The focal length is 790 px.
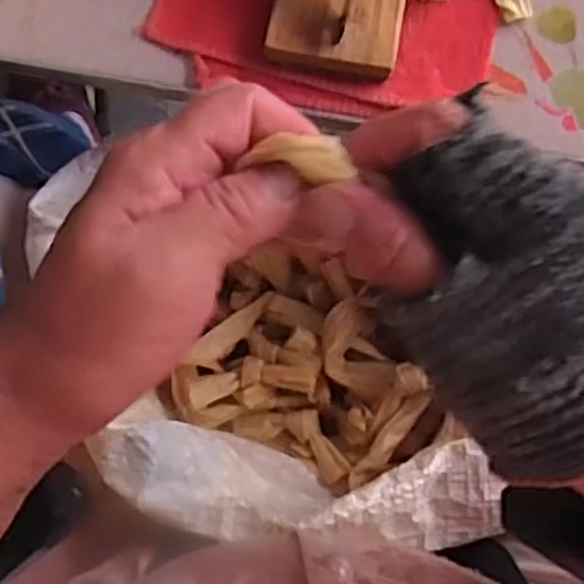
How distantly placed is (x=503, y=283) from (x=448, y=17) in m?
0.216

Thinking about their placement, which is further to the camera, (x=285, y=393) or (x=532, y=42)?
(x=285, y=393)

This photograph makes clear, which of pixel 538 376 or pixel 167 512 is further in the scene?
pixel 167 512

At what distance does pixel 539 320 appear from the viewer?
0.665ft

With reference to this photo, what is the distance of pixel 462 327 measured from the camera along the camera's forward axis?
20.5cm

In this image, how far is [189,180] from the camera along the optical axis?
0.734 ft

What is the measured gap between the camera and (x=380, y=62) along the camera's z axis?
351mm

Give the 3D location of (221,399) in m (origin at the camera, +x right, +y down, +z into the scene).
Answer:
(-0.043, 0.064, 0.477)

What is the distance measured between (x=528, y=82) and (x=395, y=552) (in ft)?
0.725

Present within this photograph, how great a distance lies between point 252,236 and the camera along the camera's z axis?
0.221 metres

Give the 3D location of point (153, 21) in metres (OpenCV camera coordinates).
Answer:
(-0.067, -0.131, 0.369)

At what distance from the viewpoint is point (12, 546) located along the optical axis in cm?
27.4

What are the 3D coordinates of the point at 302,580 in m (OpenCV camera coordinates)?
(0.003, 0.093, 0.262)

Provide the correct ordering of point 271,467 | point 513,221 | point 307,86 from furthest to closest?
point 271,467, point 307,86, point 513,221

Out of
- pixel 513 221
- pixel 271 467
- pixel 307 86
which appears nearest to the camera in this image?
pixel 513 221

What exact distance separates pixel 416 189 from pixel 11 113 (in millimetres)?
341

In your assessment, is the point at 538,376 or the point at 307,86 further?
the point at 307,86

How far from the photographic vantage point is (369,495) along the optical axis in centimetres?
39.5

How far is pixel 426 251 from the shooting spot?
21.2cm

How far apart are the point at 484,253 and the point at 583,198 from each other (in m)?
0.028

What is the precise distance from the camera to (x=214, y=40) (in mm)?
363

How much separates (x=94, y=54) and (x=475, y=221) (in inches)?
9.22

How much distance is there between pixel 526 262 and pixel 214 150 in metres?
0.092
